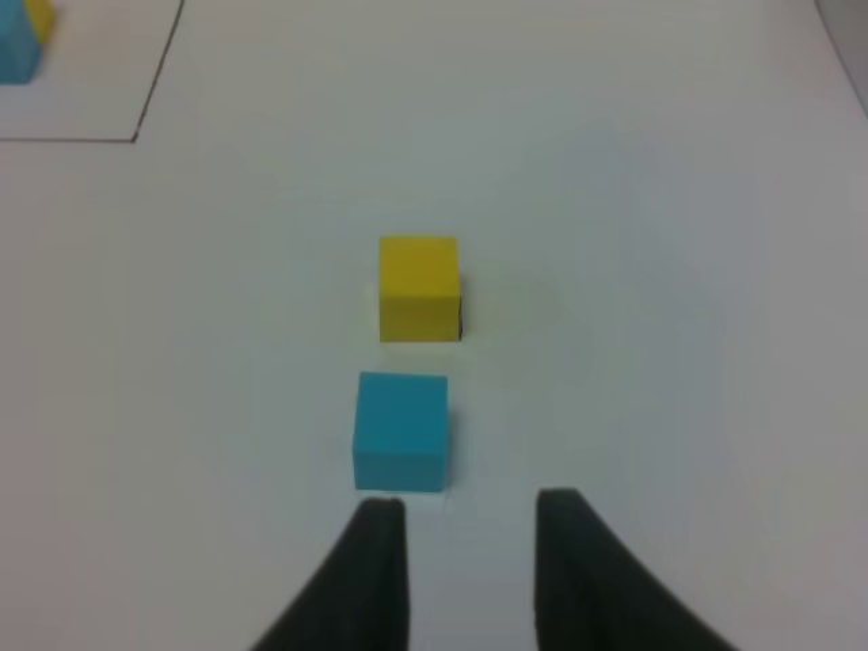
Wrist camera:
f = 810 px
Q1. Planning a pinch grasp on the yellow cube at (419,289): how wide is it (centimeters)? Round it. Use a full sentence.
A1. Side to side, the width of the yellow cube at (419,289) is about 4 centimeters.

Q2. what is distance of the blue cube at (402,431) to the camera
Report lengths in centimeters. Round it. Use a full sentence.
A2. Seen from the camera, the blue cube at (402,431) lies at a depth of 36 centimeters.

